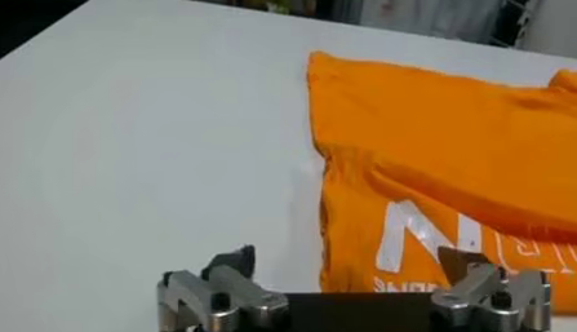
Is pixel (260,74) or is pixel (217,132) the farther one from the camera? Return JSON.
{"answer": "pixel (260,74)"}
depth from camera for the T-shirt at pixel (515,172)
[m] Roughly is fine. Return JSON.
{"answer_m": 0.33}
How far off is pixel (283,13) from whoever took this picture, in m? Roughly is fine. Return JSON.
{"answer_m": 1.67}
Which of pixel (190,144) and pixel (554,35) is at the greater distance from the camera? Return JSON.
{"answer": "pixel (554,35)"}
In this photo, does pixel (393,14) lie less than 2 m from the point the shot was taken from? Return JSON.
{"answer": true}
